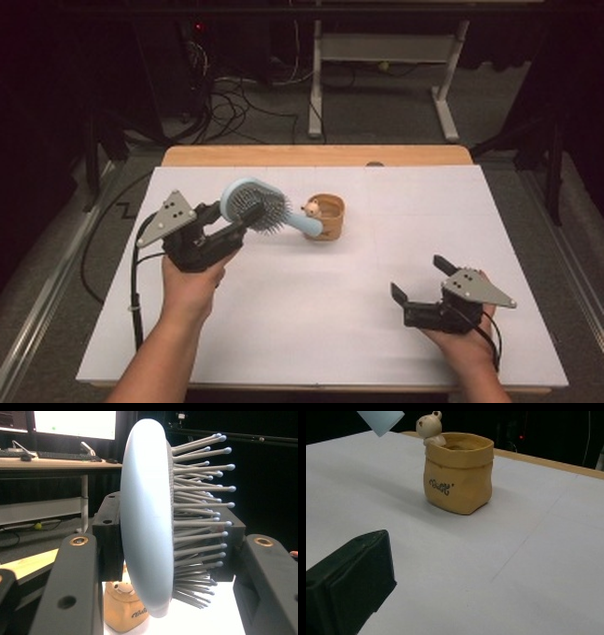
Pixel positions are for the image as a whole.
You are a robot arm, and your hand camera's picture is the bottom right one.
The pot @ (458, 471) measures 7.6 cm across.
The pot @ (458, 471) lies at roughly 24.9 cm from the camera.
